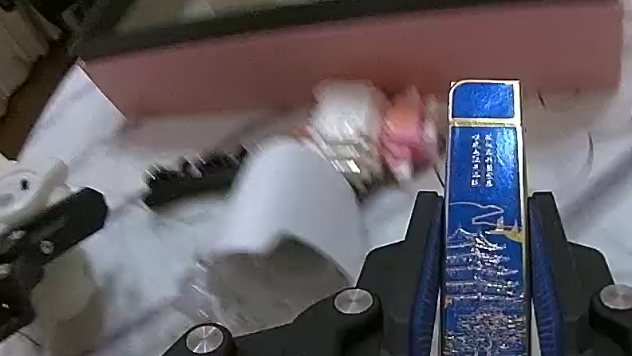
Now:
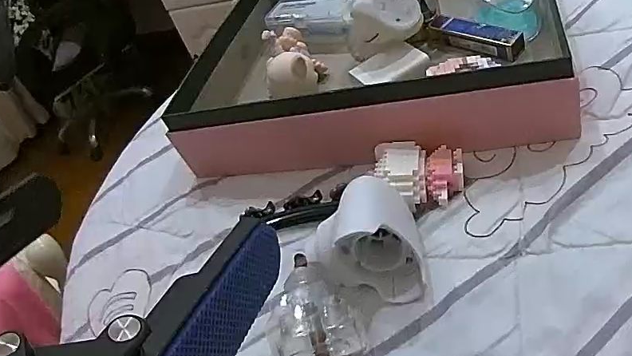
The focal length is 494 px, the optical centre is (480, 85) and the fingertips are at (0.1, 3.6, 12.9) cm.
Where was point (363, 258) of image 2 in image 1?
[272, 267]
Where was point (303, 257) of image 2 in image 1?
[198, 253]
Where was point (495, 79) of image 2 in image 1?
out of view
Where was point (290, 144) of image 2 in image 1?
[224, 76]
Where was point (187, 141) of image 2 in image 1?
[104, 71]
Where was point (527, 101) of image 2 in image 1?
[540, 30]
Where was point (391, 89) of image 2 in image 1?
[353, 6]
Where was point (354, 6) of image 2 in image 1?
out of view
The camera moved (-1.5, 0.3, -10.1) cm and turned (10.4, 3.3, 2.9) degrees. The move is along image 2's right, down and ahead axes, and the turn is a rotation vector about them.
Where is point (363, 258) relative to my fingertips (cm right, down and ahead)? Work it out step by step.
In image 1: (272, 267)
Lens distortion: large, but it mostly cancels out here
Corrected for the turn = (272, 267) rotated by (-10.4, -3.3, -2.9) degrees = (229, 397)
Disparity in y = 397 − 258 = 139 px
Pixels from centre = 397 − 85 = 312 px
Depth = (focal length × move down − pixels from centre × move ahead) ÷ disparity = (494 × 0.3 − 312 × (-10.1)) ÷ 139 = (148.2 − (-3151.2)) ÷ 139 = 3299.4 ÷ 139 = 23.7 cm
Right of the camera ≈ -6.0 cm
Down from the camera ≈ 8.8 cm
From the fingertips = (right, down, depth) − fingertips = (-6.0, 8.8, 23.7) − (0.1, 3.6, 12.9) = (-6.1, 5.2, 10.8) cm
Between the fingers? no
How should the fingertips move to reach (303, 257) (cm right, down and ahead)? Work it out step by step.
In image 1: (198, 253)
Lens distortion: too large to triangulate
Estimated depth ≈ 24.0 cm
Right of the camera ≈ -9.4 cm
Down from the camera ≈ 9.2 cm
From the fingertips = (right, down, depth) − fingertips = (-9.4, 9.2, 24.0) − (0.1, 3.6, 12.9) = (-9.5, 5.6, 11.1) cm
Between the fingers? no
